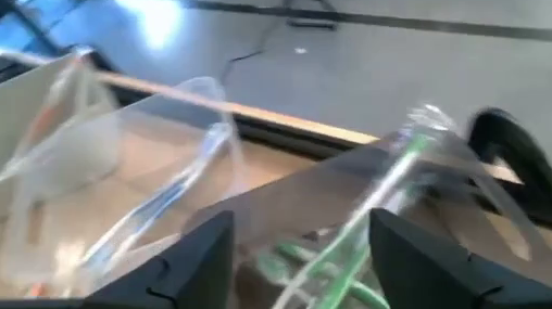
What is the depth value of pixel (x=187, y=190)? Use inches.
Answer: about 13.1 in
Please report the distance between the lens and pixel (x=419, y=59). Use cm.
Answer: about 153.4 cm
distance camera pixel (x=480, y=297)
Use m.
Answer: about 0.058 m
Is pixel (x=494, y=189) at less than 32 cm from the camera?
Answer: yes
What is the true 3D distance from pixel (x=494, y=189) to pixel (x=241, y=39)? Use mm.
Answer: about 1893 mm
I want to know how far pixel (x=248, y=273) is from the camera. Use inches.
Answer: about 11.2 in
